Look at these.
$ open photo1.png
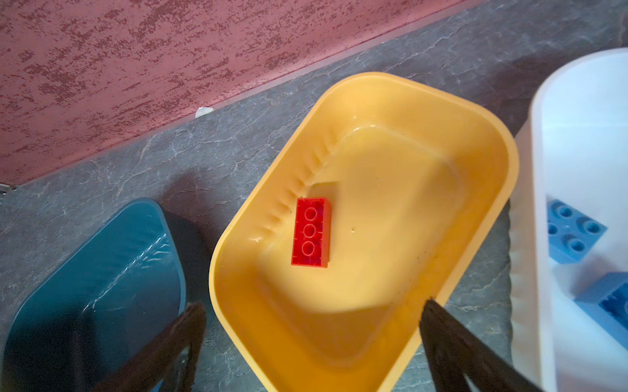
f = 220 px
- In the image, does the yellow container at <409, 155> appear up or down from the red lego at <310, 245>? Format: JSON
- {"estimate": "up"}
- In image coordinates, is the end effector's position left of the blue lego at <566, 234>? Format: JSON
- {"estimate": true}
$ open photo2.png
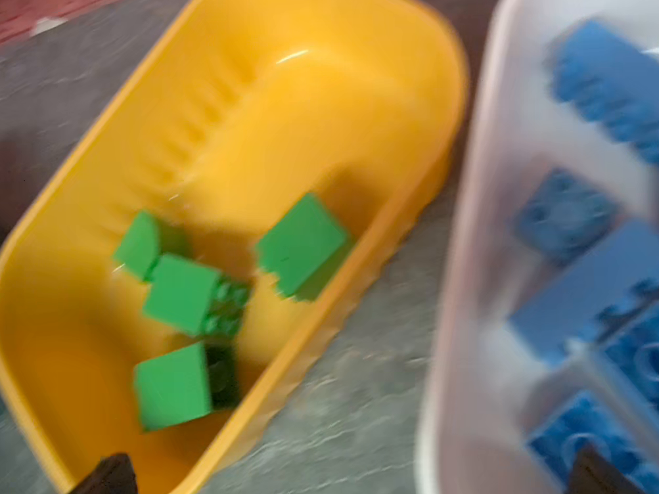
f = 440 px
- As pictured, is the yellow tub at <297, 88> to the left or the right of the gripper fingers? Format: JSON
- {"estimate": "left"}
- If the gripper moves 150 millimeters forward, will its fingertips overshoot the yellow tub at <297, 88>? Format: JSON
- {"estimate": false}
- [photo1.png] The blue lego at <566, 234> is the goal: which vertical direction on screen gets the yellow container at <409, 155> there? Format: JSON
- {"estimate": "down"}
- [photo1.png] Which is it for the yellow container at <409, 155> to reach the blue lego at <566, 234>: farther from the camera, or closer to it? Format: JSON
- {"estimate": "closer"}
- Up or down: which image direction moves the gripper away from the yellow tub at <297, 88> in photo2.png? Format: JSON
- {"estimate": "down"}
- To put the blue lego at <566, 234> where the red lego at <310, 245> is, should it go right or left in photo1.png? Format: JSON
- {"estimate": "left"}
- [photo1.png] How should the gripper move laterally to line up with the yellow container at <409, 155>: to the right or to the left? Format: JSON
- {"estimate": "right"}
